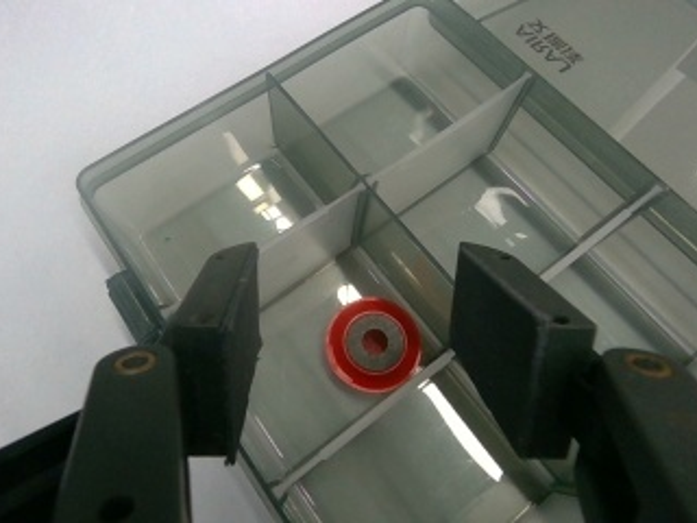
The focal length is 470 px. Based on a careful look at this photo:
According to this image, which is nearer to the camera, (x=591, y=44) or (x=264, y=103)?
(x=264, y=103)

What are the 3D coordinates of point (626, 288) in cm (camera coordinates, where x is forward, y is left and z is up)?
(16.5, -9.2, -0.9)

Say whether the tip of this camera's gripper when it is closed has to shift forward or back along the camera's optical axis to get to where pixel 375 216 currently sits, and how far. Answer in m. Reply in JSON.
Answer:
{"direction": "forward", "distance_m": 0.021}

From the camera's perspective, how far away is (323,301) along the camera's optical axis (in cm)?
15.6

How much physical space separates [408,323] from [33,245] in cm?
13.2

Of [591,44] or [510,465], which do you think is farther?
[591,44]

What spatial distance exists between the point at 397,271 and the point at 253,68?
10.7cm

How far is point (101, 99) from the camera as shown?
0.180 m

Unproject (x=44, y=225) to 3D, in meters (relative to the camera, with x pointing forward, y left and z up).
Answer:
(0.160, 0.108, 0.013)

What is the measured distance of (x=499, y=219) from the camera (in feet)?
0.563

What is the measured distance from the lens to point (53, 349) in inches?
5.71

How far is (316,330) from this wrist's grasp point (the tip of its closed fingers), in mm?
43

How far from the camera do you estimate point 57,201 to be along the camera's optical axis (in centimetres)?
16.4

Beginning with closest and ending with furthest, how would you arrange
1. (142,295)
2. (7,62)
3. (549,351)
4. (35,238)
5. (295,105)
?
1. (549,351)
2. (142,295)
3. (295,105)
4. (35,238)
5. (7,62)

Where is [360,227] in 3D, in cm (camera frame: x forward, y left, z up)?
(14.8, -0.3, 1.0)

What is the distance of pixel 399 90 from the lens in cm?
18.9

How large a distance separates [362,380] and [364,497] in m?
0.033

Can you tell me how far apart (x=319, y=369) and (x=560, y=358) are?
0.289 ft

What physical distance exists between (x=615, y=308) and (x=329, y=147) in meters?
0.109

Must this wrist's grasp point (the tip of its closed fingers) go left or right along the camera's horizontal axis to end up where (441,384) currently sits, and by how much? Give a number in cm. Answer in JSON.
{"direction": "right", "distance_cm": 2.8}

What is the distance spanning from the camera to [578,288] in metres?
0.163

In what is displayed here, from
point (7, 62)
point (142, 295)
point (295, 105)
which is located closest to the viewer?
point (142, 295)

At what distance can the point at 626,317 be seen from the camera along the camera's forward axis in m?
0.161

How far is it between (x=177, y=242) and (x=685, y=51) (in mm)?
217

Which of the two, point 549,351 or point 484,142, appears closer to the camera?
point 549,351

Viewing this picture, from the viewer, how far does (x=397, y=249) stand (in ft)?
0.444

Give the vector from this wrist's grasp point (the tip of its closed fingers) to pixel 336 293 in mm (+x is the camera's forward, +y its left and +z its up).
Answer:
(44, 4, -2)
